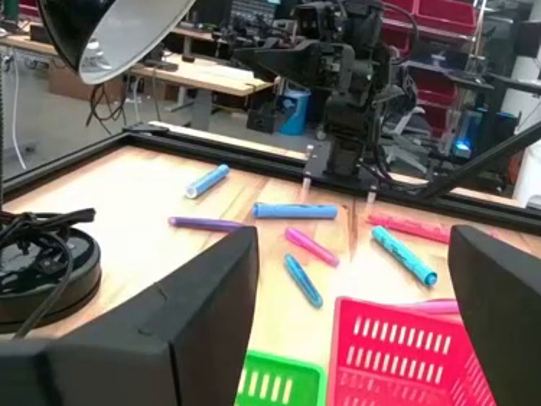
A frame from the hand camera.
(1) Should the jaws be shifted right to match up with the red basket @ <406, 379>?
Solution: Yes.
(2) Before approaching the green basket @ <280, 386>, how far must I move horizontally and vertically to be lined up? Use a full sentence.
Solution: For a straight-on approach to the green basket @ <280, 386>, shift the end effector 32 mm left and 164 mm down.
(3) Homework: given the wrist camera view, must the robot's hand move up or down to point directly at the red basket @ <406, 379>? Use a full sentence.
Solution: To face the red basket @ <406, 379> head-on, the arm should shift in its camera frame down.
(4) How far forward, along the gripper's axis, is the red basket @ <406, 379> from the tips of the jaws? Use a full sentence.
Solution: Ignoring sideways offset, the red basket @ <406, 379> is ahead of the fingertips along the gripper's pointing direction by 188 mm.
(5) How far past the fingertips, in the pointing direction, is the green basket @ <280, 386>? Use a full sentence.
Solution: Along the tool axis, the green basket @ <280, 386> sits beyond the tool tip by 122 mm.
